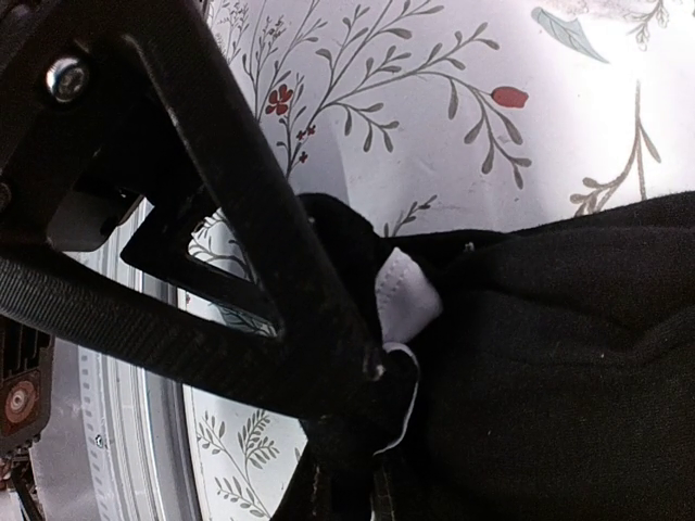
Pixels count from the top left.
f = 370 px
Let me check the distance from pixel (253,206) to pixel (590,91).
a: 21mm
b: 96mm
c: 45mm
d: 10mm
Answer: b
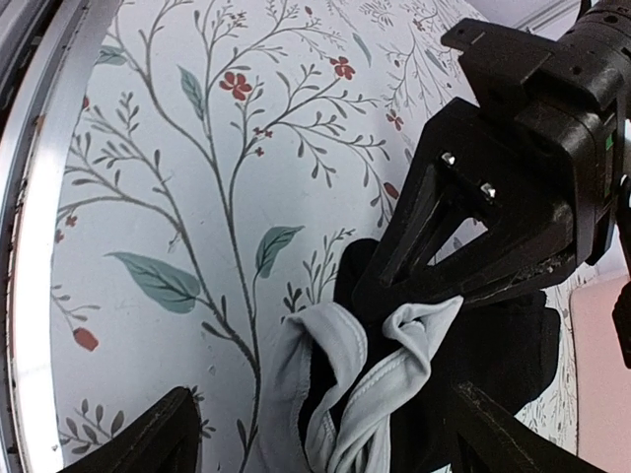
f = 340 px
Let me check the distance from pixel (174,250) to pixel (307,282).
a: 159mm
b: 77mm
c: 111mm
d: 53mm
Answer: d
